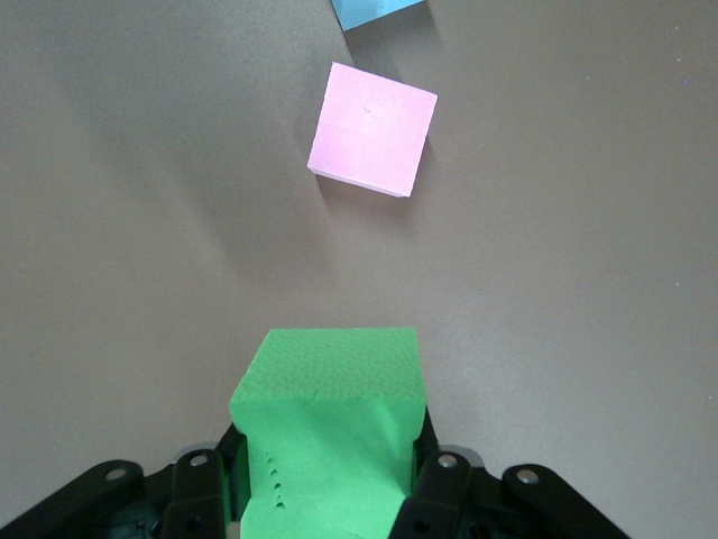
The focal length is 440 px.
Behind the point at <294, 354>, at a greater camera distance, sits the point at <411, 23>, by 5.7 inches.
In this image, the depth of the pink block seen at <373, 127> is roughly 9.8 inches.
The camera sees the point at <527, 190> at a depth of 12.4 inches.
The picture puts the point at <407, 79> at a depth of 11.8 inches.
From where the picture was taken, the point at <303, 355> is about 5.8 inches away.
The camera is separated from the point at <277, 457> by 5.0 inches.
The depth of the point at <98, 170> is 12.0 inches.
